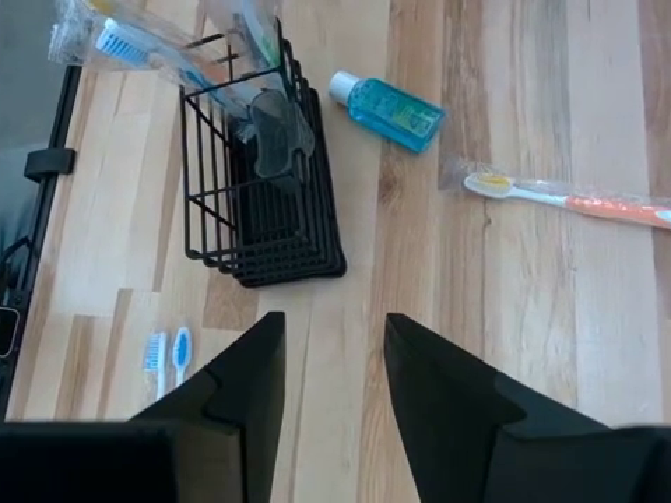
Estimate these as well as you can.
camera depth of the spot at [344, 228] ... 34.9 centimeters.
camera depth of the spot at [475, 275] ... 32.1 centimeters.
camera depth of the spot at [582, 224] ... 31.5 centimeters.
